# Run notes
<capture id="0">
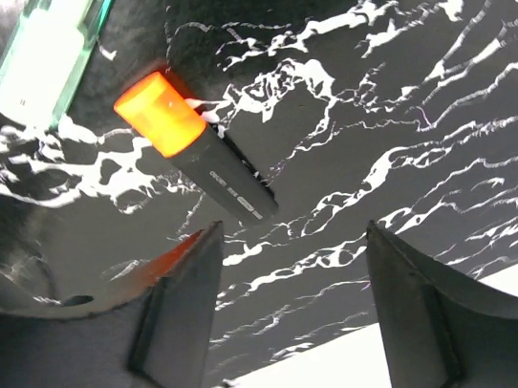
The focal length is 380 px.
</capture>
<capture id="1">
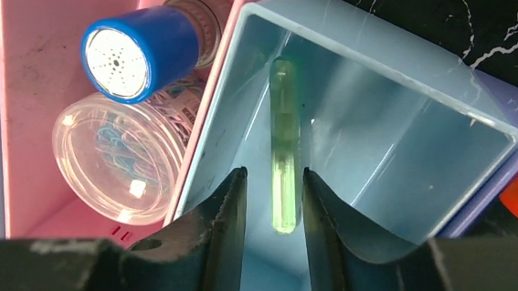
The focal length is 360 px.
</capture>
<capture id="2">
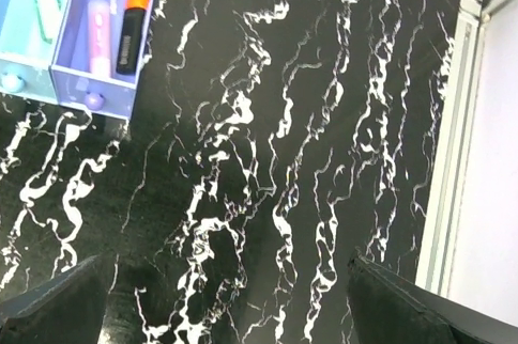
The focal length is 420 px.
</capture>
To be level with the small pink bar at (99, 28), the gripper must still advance 35 cm.
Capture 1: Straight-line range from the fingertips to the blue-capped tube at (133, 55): 7 cm.
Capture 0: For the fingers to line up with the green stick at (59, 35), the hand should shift 9 cm to the left.
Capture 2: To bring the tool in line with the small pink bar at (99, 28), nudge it left.
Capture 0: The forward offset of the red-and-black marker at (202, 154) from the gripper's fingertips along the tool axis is 5 cm.
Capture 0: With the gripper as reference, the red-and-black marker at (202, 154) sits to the left.
